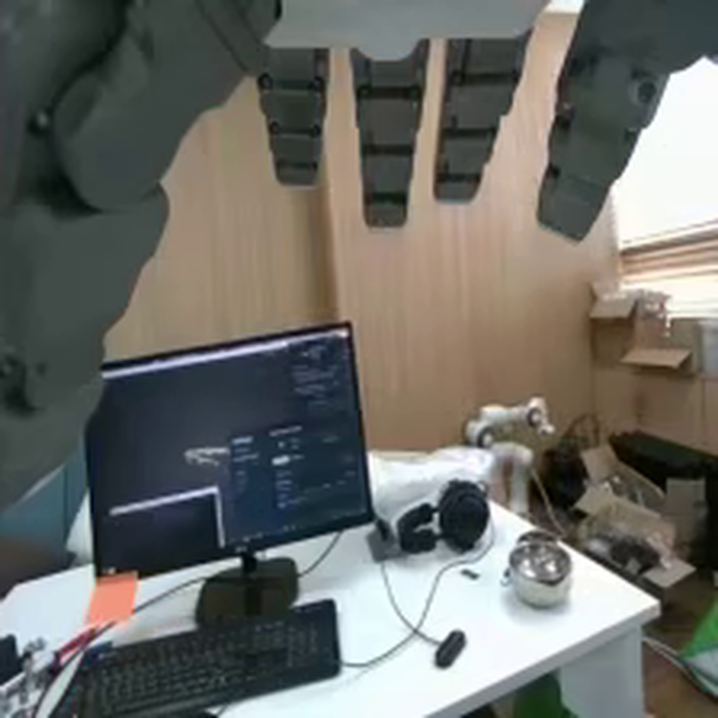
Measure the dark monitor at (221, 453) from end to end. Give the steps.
Physical size ≈ 52.7 cm
Opposite edges: (91, 475), (360, 430)
Size in the image = sqrt((360 - 91)^2 + (475 - 430)^2) = 273 px
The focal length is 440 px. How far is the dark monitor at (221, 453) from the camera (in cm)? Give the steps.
Distance = focal length * physical size / size in the image = 440 * 52.7 / 273 = 84.9 cm
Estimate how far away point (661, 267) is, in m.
2.947
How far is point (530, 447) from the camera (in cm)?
300.1
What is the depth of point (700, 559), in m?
2.028
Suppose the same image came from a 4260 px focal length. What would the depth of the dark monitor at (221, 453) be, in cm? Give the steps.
Distance = focal length * physical size / size in the image = 4260 * 52.7 / 273 = 822.4 cm
